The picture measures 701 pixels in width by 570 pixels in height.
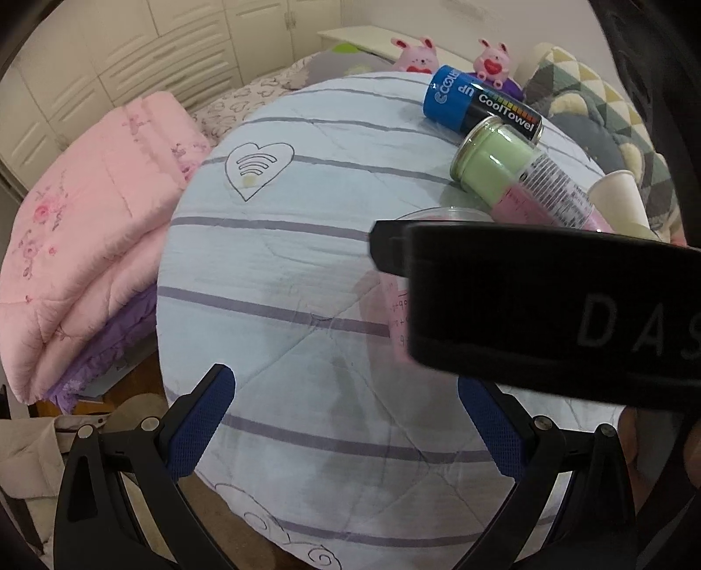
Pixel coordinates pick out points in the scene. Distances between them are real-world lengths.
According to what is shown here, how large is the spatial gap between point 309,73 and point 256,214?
1.096 m

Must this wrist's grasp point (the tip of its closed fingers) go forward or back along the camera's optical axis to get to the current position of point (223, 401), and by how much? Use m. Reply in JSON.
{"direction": "back", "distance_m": 0.037}

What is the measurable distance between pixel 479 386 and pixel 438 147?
0.208 meters

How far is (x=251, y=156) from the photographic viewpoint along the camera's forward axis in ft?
0.669

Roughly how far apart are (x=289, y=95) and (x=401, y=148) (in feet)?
0.502

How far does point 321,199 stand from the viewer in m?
0.185

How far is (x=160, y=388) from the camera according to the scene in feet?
2.542

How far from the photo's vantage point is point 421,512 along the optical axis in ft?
0.357

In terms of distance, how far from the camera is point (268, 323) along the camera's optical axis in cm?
15.2

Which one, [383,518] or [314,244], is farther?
[314,244]

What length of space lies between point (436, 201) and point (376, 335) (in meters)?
0.110

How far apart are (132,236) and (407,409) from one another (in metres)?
0.588

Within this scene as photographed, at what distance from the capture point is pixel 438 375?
0.461ft

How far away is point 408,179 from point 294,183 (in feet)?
0.287

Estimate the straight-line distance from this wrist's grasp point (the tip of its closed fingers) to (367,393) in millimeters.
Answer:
26

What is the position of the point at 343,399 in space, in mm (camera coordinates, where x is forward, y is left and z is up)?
(136, 1, -60)

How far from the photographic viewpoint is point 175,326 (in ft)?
0.497

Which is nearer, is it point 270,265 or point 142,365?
point 270,265

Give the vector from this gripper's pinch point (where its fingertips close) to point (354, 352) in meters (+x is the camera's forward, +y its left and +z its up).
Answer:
(0.016, -0.006, -0.001)

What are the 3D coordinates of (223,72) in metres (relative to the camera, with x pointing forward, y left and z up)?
(1.120, 0.730, 1.303)

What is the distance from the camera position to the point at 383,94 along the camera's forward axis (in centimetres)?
24.6

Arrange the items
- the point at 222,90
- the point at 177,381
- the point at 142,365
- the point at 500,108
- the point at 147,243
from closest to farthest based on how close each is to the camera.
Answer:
1. the point at 177,381
2. the point at 500,108
3. the point at 147,243
4. the point at 142,365
5. the point at 222,90

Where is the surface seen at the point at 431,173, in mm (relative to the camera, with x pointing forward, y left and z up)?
(197, -70, 92)

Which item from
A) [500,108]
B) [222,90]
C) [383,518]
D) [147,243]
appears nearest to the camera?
[383,518]

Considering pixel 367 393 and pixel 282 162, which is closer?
pixel 367 393

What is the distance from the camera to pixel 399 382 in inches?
5.50

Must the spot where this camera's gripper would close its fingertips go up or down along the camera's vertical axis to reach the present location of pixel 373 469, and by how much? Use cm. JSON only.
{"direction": "down", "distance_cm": 6.3}
